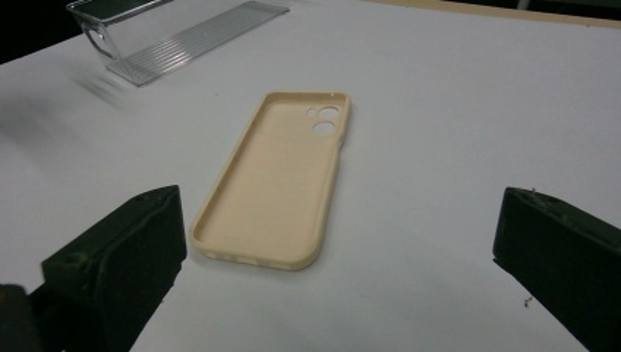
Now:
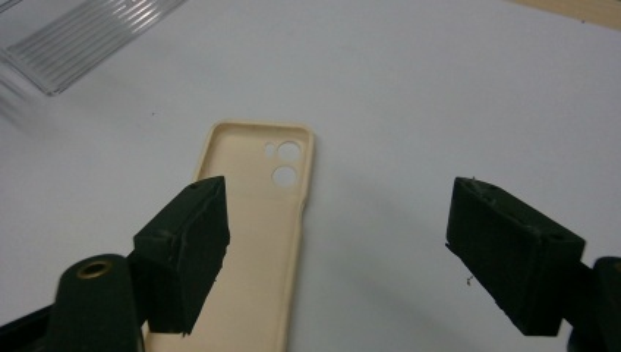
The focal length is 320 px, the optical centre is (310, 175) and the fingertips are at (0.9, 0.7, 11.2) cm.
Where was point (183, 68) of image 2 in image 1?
[245, 66]
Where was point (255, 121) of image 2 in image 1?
[301, 91]
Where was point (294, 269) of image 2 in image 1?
[330, 186]
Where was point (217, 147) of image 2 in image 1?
[267, 112]
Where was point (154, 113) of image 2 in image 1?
[218, 94]
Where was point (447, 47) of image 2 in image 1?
[468, 48]
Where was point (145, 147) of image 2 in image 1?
[208, 114]
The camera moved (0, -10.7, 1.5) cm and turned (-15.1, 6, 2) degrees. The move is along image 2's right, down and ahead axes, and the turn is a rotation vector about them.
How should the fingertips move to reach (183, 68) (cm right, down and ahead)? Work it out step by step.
In image 1: (245, 66)
Lens distortion: small
With the camera's turn undone = (245, 66) rotated by (15.1, -6, -2) degrees = (191, -42)
Disparity in y = -42 - 68 = -110 px
Pixels from centre = -42 - 175 = -217 px
Depth = (focal length × move down - pixels from centre × move ahead) / disparity = (320 × (-10.7) - (-217) × 1.5) / (-110) = (-3424 - (-325.5)) / (-110) = -3098.5 / (-110) = 28.2 cm
Right of the camera = (x - centre x) × depth / focal length = (183 - 310) × 28.2 / 320 = -11.2 cm
Down from the camera = (y - centre y) × depth / focal length = (68 - 175) × 28.2 / 320 = -9.4 cm
From the fingertips = (right, down, depth) - fingertips = (-11.2, -9.4, 28.2) - (0.9, 0.7, 11.2) = (-12.1, -10.1, 17.0) cm
Between the fingers? no
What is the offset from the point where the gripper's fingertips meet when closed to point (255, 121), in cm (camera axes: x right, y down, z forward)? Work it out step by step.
In image 1: (301, 91)
Lens distortion: small
With the camera's turn undone = (301, 91) rotated by (15.1, -6, -2) degrees = (259, -9)
Disparity in y = -9 - 121 = -130 px
Pixels from centre = -9 - 175 = -184 px
Depth = (focal length × move down - pixels from centre × move ahead) / disparity = (320 × (-10.7) - (-184) × 1.5) / (-130) = (-3424 - (-276)) / (-130) = -3148 / (-130) = 24.2 cm
Right of the camera = (x - centre x) × depth / focal length = (255 - 310) × 24.2 / 320 = -4.2 cm
Down from the camera = (y - centre y) × depth / focal length = (121 - 175) × 24.2 / 320 = -4.1 cm
From the fingertips = (right, down, depth) - fingertips = (-4.2, -4.1, 24.2) - (0.9, 0.7, 11.2) = (-5.1, -4.8, 13.0) cm
Between the fingers? no
